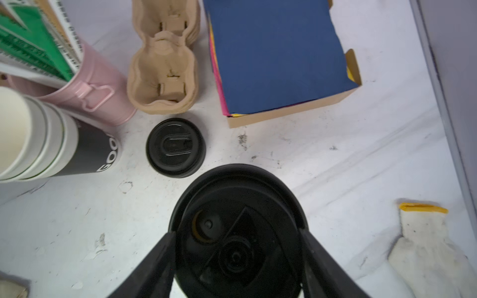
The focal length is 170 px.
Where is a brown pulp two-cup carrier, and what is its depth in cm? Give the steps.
Pixel: (163, 78)
Endpoints: (133, 56), (195, 57)
Size in pixels = √((195 - 133)² + (57 - 56)²) = 62 px
Real size ≈ 10.0 cm
Depth = focal length × real size / size in pixels = 170 × 10.0 / 62 = 27.4 cm
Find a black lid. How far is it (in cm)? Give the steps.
Pixel: (176, 144)
Endpoints: (147, 140), (204, 155)
Size in pixels = √((204 - 147)² + (155 - 140)²) = 59 px
Real size ≈ 8.8 cm
Depth = focal length × real size / size in pixels = 170 × 8.8 / 59 = 25.4 cm
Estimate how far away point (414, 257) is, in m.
0.244
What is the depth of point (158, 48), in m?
0.265
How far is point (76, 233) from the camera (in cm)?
27.9
